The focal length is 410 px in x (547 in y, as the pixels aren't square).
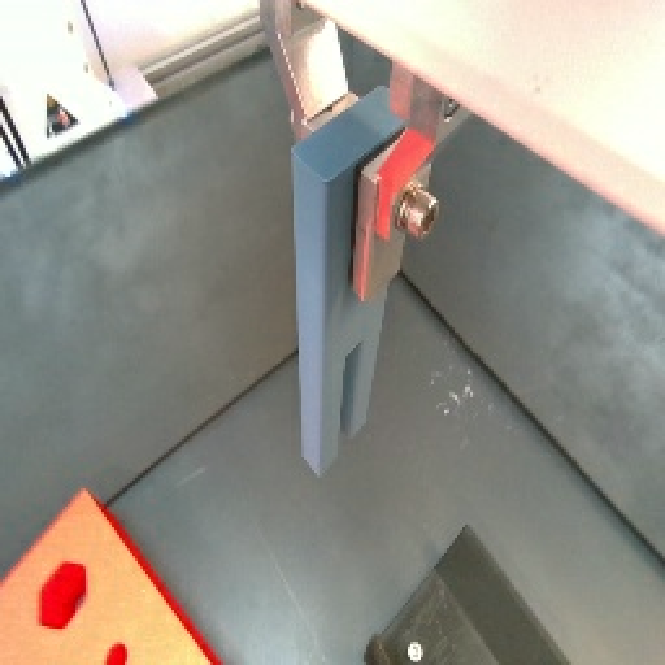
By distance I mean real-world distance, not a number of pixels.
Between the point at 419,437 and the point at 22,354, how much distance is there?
34.9 cm

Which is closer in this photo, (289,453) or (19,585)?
(19,585)

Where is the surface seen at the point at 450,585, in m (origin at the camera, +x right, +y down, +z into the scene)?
(0.100, 0.150, 0.322)

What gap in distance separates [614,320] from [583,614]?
0.183m

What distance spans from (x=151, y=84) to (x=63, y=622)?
2.298ft

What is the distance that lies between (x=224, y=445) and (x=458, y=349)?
252mm

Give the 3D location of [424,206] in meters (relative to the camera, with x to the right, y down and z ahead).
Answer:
(0.027, -0.027, 0.111)

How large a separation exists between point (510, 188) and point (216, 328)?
30.9 centimetres

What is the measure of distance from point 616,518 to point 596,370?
97mm

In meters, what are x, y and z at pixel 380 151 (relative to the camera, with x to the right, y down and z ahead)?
(0.017, -0.042, 0.124)

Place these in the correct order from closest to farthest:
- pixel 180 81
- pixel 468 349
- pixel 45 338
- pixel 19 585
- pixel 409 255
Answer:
pixel 19 585 < pixel 45 338 < pixel 468 349 < pixel 409 255 < pixel 180 81

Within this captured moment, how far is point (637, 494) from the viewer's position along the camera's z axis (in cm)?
33.5

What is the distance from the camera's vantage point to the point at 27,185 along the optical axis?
32.4 centimetres

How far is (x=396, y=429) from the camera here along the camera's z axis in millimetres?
395

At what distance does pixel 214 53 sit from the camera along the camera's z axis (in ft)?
2.671

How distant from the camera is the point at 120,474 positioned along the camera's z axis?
0.367 m

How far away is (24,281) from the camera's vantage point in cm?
32.7

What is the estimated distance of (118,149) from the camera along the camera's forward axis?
1.145 feet

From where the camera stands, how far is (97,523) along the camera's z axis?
1.026 ft

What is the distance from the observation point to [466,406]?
403 millimetres

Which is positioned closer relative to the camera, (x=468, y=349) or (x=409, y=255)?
(x=468, y=349)

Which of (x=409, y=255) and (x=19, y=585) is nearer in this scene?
(x=19, y=585)

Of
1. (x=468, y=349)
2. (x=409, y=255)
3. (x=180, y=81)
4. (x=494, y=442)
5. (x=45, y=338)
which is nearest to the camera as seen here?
(x=45, y=338)
